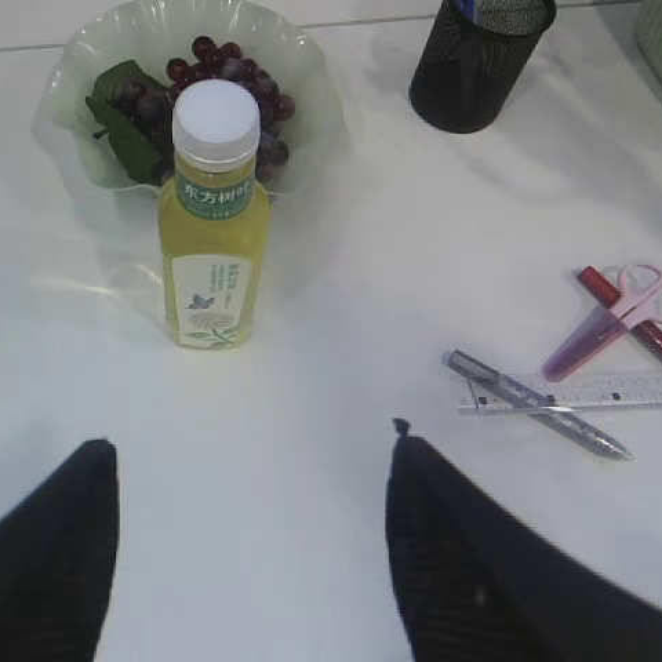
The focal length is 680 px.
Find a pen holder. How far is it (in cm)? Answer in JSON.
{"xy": [483, 40], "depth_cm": 50.0}
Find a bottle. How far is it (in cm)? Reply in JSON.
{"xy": [214, 213], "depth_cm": 34.2}
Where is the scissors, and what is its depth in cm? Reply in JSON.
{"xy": [655, 302], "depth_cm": 51.0}
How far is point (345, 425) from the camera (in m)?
0.46
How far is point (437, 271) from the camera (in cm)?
51.8
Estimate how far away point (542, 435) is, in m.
0.46
